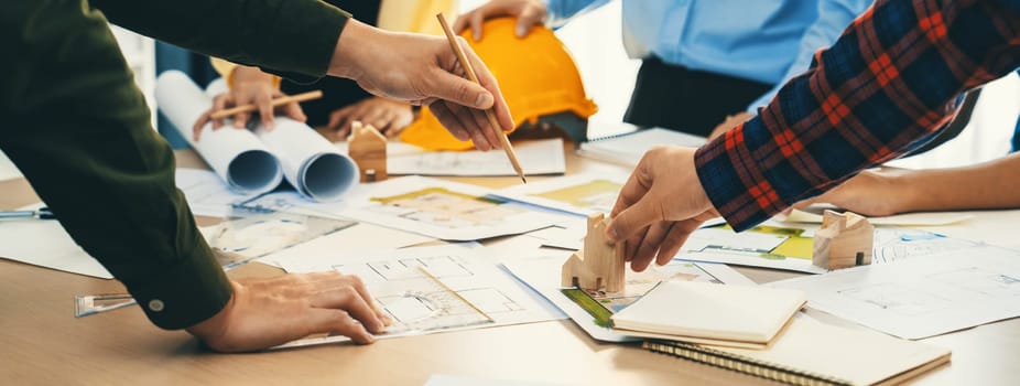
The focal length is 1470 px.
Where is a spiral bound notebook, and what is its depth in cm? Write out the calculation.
Location: (635, 145)
Opposite edges: (577, 152), (704, 137)
Apparent span = sqrt((704 - 577)**2 + (152 - 137)**2) = 128 px
Real span ~ 18.4 cm
Distance from the camera = focal length * real span / apparent span = 1470 * 18.4 / 128 = 211.3 cm
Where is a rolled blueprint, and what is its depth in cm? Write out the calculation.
Location: (217, 143)
Opposite edges: (156, 79), (272, 189)
Apparent span = sqrt((272 - 156)**2 + (189 - 79)**2) = 160 px
Real span ~ 21.2 cm
Distance from the camera = focal length * real span / apparent span = 1470 * 21.2 / 160 = 194.8 cm
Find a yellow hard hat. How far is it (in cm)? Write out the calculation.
Location: (519, 82)
Opposite edges: (400, 135), (570, 55)
Apparent span = sqrt((570 - 400)**2 + (135 - 55)**2) = 188 px
Real span ~ 27.6 cm
Distance from the camera = focal length * real span / apparent span = 1470 * 27.6 / 188 = 215.8 cm
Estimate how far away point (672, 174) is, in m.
1.46
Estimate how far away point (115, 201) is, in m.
1.26
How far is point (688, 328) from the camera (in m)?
1.33
